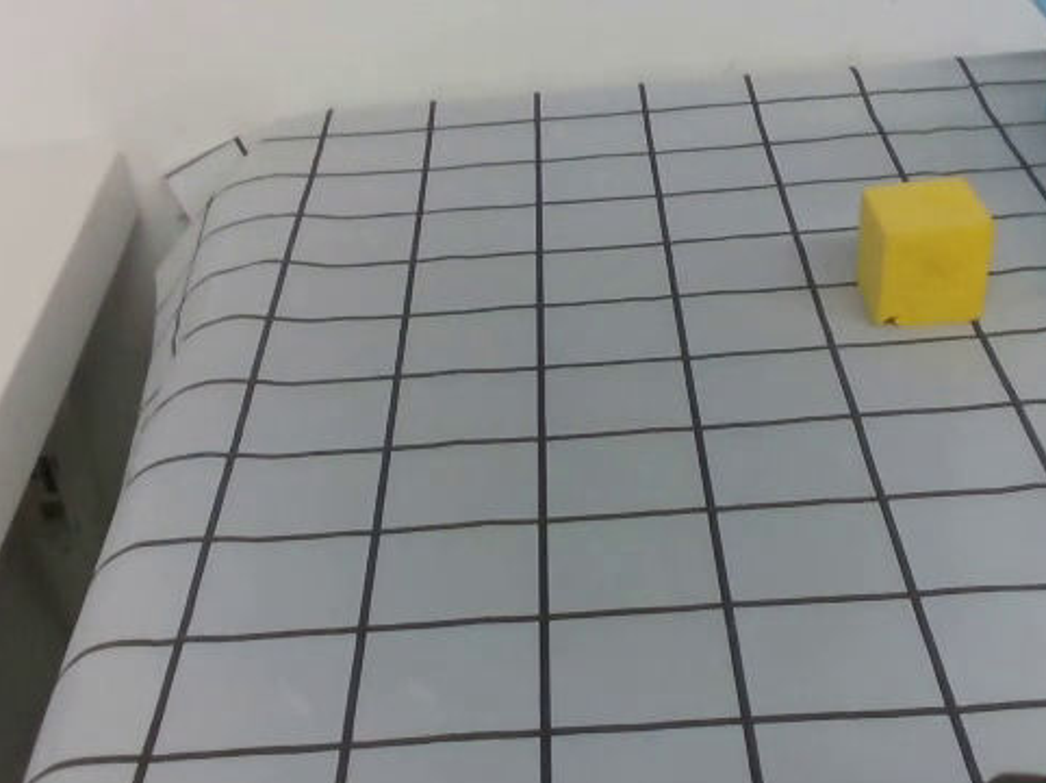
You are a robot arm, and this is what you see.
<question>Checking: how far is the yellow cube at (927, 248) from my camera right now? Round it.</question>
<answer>45cm</answer>
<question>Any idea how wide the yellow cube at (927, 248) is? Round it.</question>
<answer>5cm</answer>
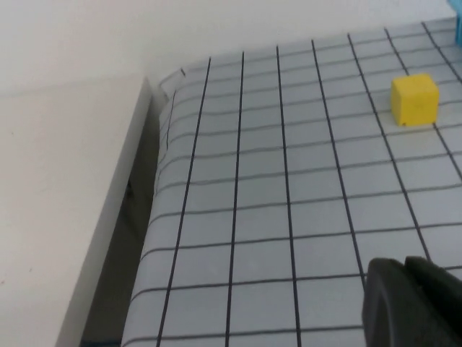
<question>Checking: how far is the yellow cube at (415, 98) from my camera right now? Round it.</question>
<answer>44cm</answer>
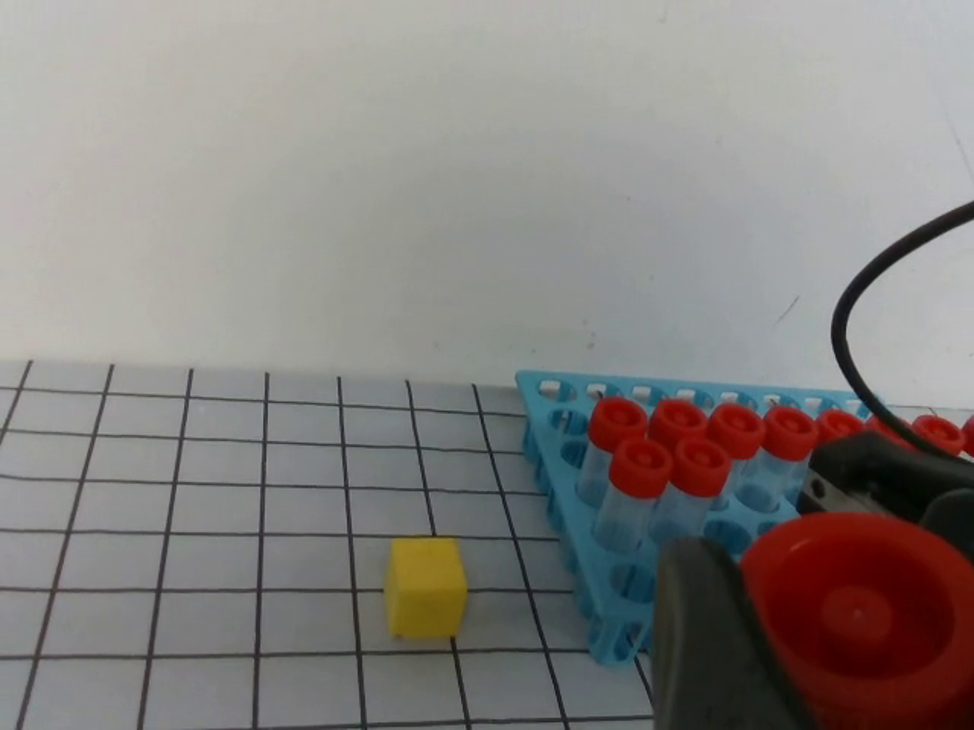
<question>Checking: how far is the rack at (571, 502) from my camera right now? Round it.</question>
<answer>54cm</answer>
